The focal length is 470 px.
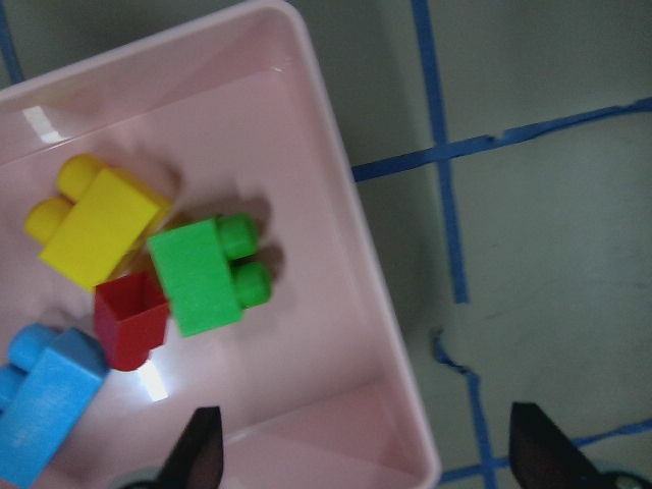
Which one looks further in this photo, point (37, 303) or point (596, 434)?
point (596, 434)

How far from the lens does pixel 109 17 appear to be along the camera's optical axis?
27.2 cm

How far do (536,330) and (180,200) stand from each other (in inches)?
10.21

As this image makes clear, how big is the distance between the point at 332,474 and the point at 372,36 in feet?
0.841

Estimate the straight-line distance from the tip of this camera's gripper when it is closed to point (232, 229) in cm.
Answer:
14.8

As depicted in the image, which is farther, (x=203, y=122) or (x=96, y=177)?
(x=203, y=122)

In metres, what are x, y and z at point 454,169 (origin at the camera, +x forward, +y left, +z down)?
(0.307, -0.082, -0.049)

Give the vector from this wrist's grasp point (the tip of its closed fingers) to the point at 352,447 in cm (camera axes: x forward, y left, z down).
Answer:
(12.0, -0.3, 6.3)

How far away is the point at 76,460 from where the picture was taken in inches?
12.92

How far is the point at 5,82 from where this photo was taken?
275 millimetres

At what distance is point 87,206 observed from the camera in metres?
0.260

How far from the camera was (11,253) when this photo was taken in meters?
0.294

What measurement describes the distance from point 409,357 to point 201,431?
0.227m

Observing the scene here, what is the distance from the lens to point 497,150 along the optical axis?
30.6 cm

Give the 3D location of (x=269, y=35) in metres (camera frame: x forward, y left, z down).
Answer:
(0.218, 0.027, -0.097)

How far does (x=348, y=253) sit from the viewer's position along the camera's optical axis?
11.96 inches

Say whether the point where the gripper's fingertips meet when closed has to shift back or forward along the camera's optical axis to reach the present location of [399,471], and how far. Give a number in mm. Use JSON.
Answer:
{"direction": "forward", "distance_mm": 89}

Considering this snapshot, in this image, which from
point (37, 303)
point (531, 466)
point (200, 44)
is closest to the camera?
point (531, 466)

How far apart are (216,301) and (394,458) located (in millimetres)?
133

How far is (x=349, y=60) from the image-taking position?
0.942 ft

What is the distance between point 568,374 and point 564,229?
0.359 ft

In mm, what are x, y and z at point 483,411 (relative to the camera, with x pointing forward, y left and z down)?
(348, -114, 123)

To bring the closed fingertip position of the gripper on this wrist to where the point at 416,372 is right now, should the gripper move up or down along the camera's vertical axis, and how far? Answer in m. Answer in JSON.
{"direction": "down", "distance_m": 0.033}

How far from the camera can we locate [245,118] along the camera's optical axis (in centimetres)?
28.7

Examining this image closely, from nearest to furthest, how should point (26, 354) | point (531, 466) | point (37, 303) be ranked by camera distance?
1. point (531, 466)
2. point (26, 354)
3. point (37, 303)

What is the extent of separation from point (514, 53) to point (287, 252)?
189mm
